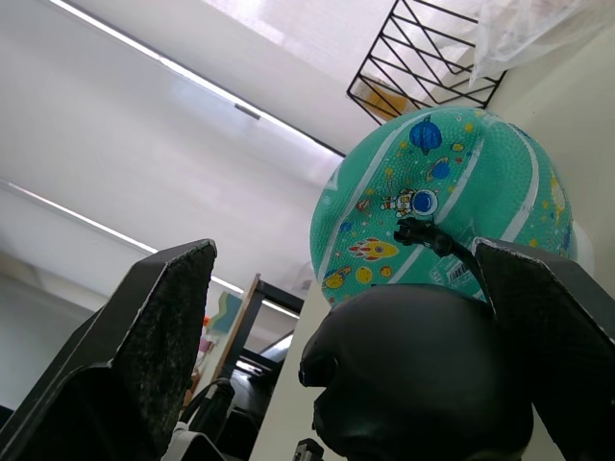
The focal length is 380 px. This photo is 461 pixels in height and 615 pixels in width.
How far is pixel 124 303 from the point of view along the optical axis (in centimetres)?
6.4

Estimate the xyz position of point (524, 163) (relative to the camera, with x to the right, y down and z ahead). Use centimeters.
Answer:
(12.3, -3.6, 21.2)

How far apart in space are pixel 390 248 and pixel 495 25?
29.1cm

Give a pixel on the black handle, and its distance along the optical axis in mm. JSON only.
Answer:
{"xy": [417, 380], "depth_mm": 68}

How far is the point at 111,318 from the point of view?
0.061 metres

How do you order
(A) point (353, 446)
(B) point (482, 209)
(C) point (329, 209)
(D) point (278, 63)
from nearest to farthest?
(A) point (353, 446)
(B) point (482, 209)
(C) point (329, 209)
(D) point (278, 63)

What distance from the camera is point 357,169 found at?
27.6 centimetres

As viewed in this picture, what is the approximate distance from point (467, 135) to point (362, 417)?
7.99 inches

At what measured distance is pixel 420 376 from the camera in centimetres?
6.9

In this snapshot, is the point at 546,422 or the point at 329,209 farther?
the point at 329,209

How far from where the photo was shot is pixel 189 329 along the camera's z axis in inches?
3.24

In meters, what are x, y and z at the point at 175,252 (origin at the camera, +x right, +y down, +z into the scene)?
(-0.028, 0.005, 0.082)

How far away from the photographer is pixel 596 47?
12.59 inches

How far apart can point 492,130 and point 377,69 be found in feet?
2.054

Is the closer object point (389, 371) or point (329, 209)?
point (389, 371)

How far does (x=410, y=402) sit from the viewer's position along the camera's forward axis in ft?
0.214

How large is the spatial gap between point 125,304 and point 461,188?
21.9 cm

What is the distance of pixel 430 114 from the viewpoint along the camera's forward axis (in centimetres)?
24.0
